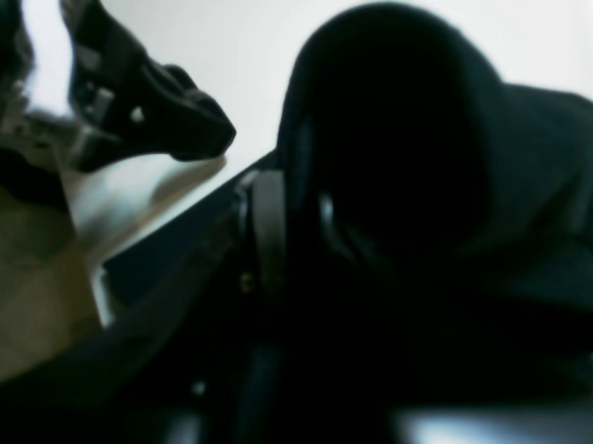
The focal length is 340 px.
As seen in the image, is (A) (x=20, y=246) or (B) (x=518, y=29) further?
(A) (x=20, y=246)

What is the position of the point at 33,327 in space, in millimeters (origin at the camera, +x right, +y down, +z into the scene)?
(-725, 291, 920)

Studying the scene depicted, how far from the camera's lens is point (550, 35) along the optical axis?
247 mm

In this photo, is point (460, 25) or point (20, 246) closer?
point (460, 25)

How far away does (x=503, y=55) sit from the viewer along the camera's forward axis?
0.244 meters

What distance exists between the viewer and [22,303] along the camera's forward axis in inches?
36.83

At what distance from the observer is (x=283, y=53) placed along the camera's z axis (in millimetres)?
252

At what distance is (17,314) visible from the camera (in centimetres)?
93.0

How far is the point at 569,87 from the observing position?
23.5 cm

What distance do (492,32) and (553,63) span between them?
0.048 meters

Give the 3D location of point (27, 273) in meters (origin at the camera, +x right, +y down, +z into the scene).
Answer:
(-0.767, 0.147, 0.954)

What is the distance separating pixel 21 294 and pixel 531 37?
122.2 centimetres

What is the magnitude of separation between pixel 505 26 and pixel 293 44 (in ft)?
0.520

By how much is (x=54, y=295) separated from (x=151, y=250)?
3.151 ft

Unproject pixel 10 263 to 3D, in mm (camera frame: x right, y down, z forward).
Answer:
(-825, 118, 963)

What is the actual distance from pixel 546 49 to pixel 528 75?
0.028 m

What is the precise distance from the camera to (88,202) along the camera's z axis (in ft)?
0.750

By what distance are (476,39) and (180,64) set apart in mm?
220

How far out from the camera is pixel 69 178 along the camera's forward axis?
0.234 meters

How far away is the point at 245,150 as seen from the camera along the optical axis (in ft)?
0.763

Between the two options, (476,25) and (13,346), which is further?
(13,346)
